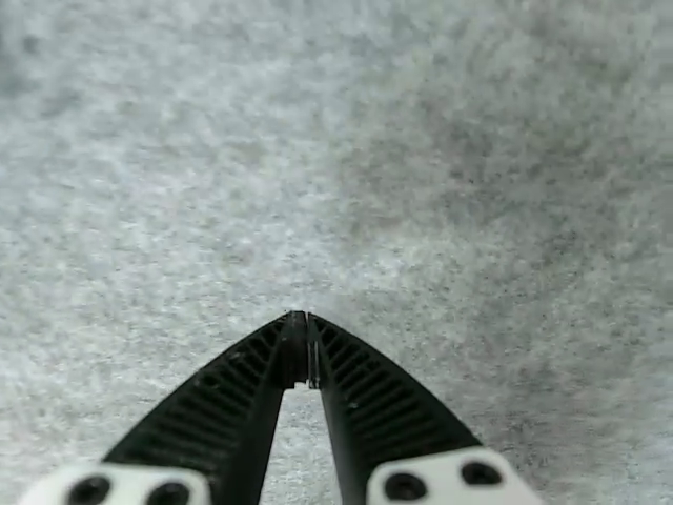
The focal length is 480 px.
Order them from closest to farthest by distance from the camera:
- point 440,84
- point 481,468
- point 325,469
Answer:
point 481,468 < point 440,84 < point 325,469

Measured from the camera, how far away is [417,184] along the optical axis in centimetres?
15.0

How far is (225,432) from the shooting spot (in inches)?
3.41

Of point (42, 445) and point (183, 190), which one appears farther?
point (42, 445)

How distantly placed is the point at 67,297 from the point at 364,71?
139 millimetres

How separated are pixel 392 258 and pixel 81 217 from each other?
0.109 metres

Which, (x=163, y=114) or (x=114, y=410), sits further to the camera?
(x=114, y=410)

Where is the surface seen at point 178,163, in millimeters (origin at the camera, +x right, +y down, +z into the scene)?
(-47, -27, 156)

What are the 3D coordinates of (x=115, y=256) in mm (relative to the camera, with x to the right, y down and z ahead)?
(-76, 3, 175)

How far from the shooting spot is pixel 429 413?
0.301 feet

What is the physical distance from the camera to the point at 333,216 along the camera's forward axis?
0.526ft

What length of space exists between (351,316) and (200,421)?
0.096 m

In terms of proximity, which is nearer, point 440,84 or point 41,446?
point 440,84

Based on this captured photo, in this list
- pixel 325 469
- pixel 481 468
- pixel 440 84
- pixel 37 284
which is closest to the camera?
pixel 481 468

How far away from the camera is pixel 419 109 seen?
0.454 ft

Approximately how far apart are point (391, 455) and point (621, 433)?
16.0cm

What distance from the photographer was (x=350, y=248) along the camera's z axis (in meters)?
0.166

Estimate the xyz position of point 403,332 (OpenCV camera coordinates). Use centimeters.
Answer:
(3.0, 3.2, 17.9)

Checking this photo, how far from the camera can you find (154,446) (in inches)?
3.24

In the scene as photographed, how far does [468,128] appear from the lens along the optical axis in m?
0.140

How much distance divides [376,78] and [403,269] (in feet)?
0.213

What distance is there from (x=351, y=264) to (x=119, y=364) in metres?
0.109

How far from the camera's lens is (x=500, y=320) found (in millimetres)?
172
